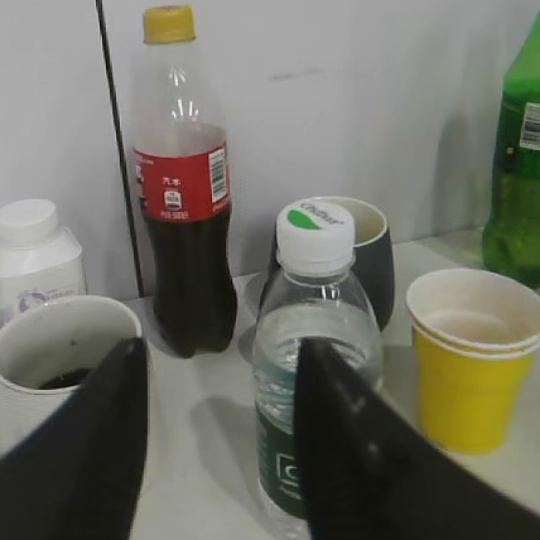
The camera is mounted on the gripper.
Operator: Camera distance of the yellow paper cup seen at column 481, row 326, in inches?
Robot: The yellow paper cup seen at column 481, row 326 is at a depth of 14.4 inches.
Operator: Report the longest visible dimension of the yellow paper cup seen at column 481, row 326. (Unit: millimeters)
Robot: Judging from the image, the yellow paper cup seen at column 481, row 326 is about 99 millimeters long.
